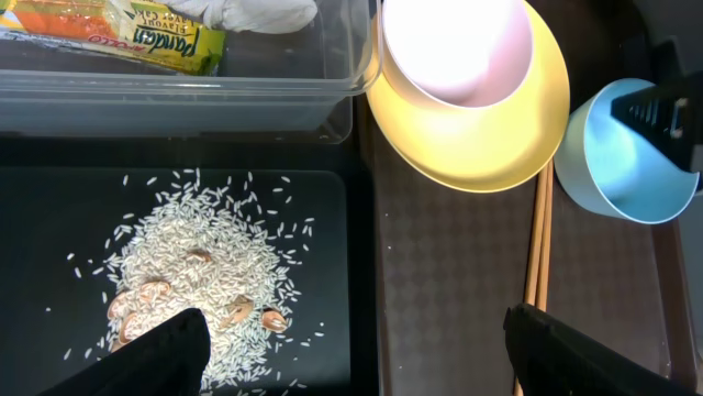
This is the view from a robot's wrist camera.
In the pointing direction, the distance still to close between the jaws and the black tray located at (x=67, y=199) is 13.2 cm.
Measured at the fingertips, my distance to the snack wrapper located at (x=133, y=29) is 24.8 cm.
Depth-wise, along the approach, the yellow plate located at (x=479, y=149) lies in front of the fingers by 21.5 cm.
The side of the gripper that the yellow plate located at (x=479, y=149) is on is the right.
I need to move sideways to line up with the black tray located at (x=67, y=199), and the move is 18.4 cm left.
